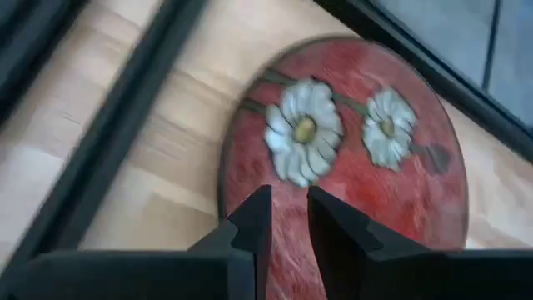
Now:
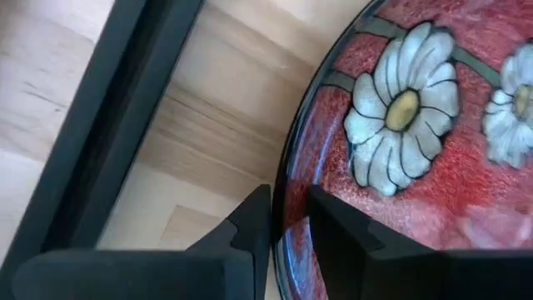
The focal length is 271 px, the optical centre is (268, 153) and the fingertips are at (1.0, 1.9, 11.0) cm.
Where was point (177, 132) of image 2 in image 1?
[153, 142]
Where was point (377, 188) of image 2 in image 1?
[294, 181]
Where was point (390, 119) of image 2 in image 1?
[296, 135]
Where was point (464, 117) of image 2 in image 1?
[348, 136]
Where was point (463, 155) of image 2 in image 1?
[353, 160]
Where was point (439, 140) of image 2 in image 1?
[334, 151]
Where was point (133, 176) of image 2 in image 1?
[122, 170]
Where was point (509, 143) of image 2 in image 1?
[385, 153]
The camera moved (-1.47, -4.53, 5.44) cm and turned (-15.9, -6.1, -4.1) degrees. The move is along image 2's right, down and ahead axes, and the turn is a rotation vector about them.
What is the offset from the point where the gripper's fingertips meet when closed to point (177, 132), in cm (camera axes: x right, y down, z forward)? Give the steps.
In image 1: (153, 142)
Lens distortion: small
With the camera's turn undone = (153, 142) rotated by (15.9, 6.1, 4.1) degrees = (184, 58)
Shift in y = 58 - 132 = -74 px
Pixels from centre = 58 - 153 = -95 px
Depth = (focal length * move down - pixels from centre * move ahead) / shift = (271 * (-4.53) - (-95) * 5.44) / (-74) = (-1227.63 - (-516.8)) / (-74) = -710.83 / (-74) = 9.6 cm
Right of the camera = (x - centre x) * depth / focal length = (177 - 268) * 9.6 / 271 = -3.2 cm
Down from the camera = (y - centre y) * depth / focal length = (132 - 153) * 9.6 / 271 = -0.7 cm
From the fingertips = (right, down, depth) - fingertips = (-3.2, -0.7, 9.6) - (1.0, 1.9, 11.0) = (-4.2, -2.6, -1.4) cm
Is that point where the fingertips would close? no
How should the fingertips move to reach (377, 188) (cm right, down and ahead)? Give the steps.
In image 1: (294, 181)
Lens distortion: small
With the camera's turn undone = (294, 181) rotated by (15.9, 6.1, 4.1) degrees = (325, 108)
Shift in y = 108 - 188 = -80 px
Pixels from centre = 108 - 153 = -45 px
Depth = (focal length * move down - pixels from centre * move ahead) / shift = (271 * (-4.53) - (-45) * 5.44) / (-80) = (-1227.63 - (-244.8)) / (-80) = -982.83 / (-80) = 12.3 cm
Right of the camera = (x - centre x) * depth / focal length = (377 - 268) * 12.3 / 271 = 4.9 cm
Down from the camera = (y - centre y) * depth / focal length = (188 - 153) * 12.3 / 271 = 1.6 cm
From the fingertips = (right, down, depth) - fingertips = (4.9, 1.6, 12.3) - (1.0, 1.9, 11.0) = (3.9, -0.3, 1.3) cm
Is that point where the fingertips would close? maybe
